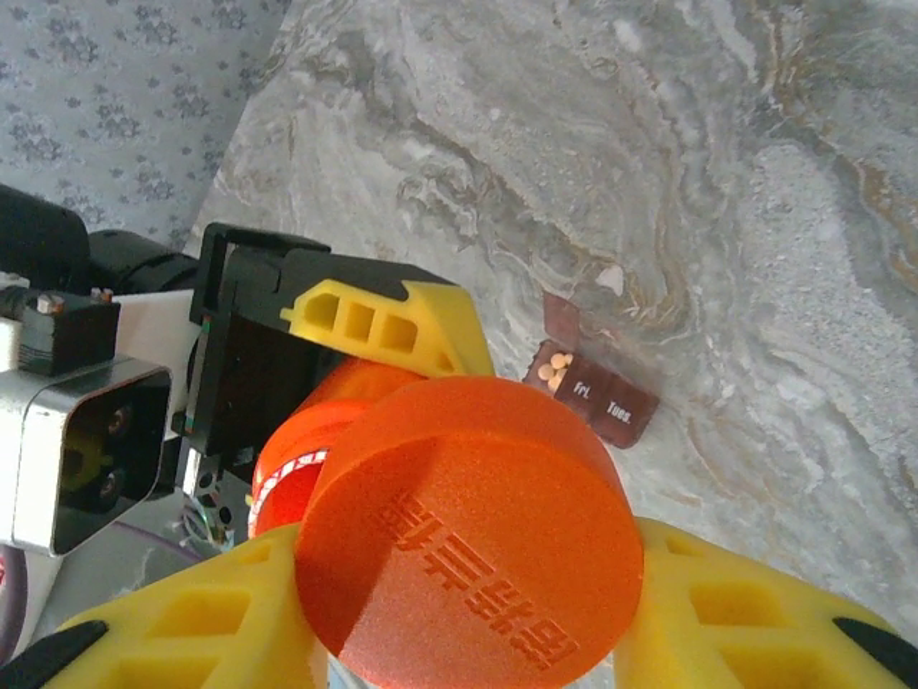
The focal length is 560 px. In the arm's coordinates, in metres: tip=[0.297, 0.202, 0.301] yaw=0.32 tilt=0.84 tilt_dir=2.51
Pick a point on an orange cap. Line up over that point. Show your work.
Orange cap: pixel (469, 553)
Spot straight below the gripper: (467, 557)
Gap right in the image ≈ 0.009 m
Gap up in the image ≈ 0.002 m
Image right, in the arm's axes = (cos(yaw), sin(yaw)) = (cos(0.32), sin(0.32)) = (0.949, 0.315)
Image up, in the arm's axes = (-sin(yaw), cos(yaw)) = (-0.315, 0.949)
Move = gap right * image right + gap up * image up = 0.009 * (0.949, 0.315) + 0.002 * (-0.315, 0.949) = (0.008, 0.005) m
Goal = tip + move = (0.297, 0.202) + (0.008, 0.005) = (0.305, 0.207) m
Length of the move = sqrt(0.008^2 + 0.005^2) = 0.009 m
Lined up before the move (within 0.02 m)? 0.009 < 0.02, so yes
